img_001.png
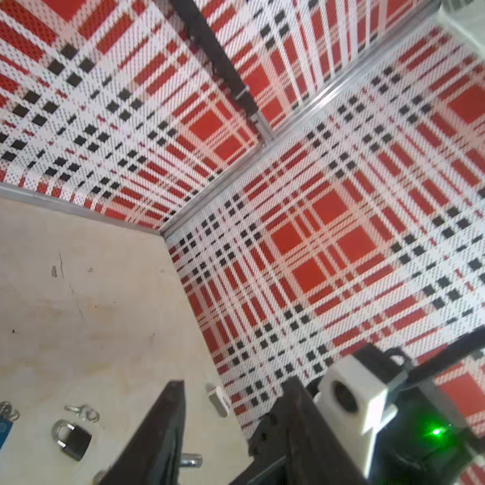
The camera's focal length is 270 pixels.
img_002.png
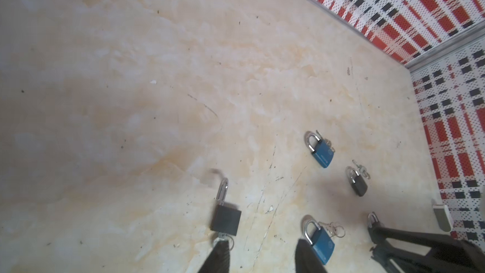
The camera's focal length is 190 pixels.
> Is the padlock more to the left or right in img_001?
left
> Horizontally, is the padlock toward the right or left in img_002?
right
